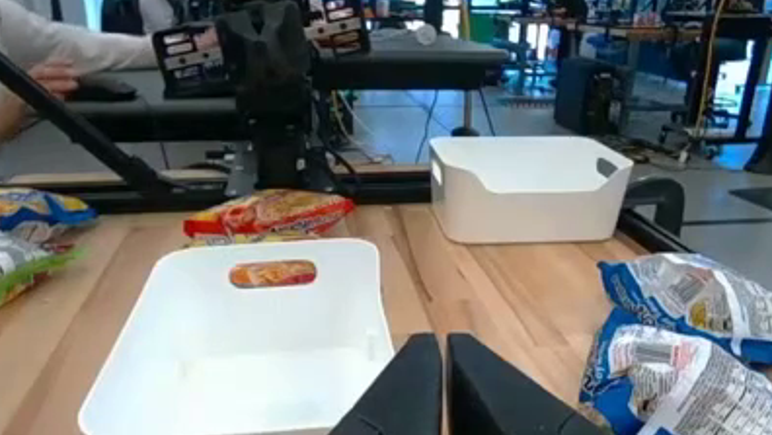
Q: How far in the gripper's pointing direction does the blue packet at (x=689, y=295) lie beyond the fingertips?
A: 32.4 centimeters.
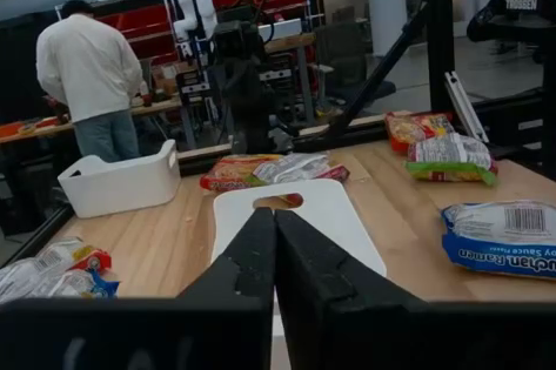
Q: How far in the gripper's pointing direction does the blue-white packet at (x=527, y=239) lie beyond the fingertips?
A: 19.5 centimeters.
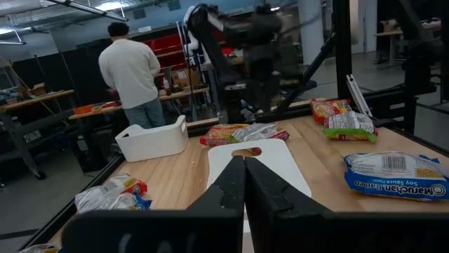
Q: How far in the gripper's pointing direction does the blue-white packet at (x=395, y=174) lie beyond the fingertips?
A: 19.5 centimeters.
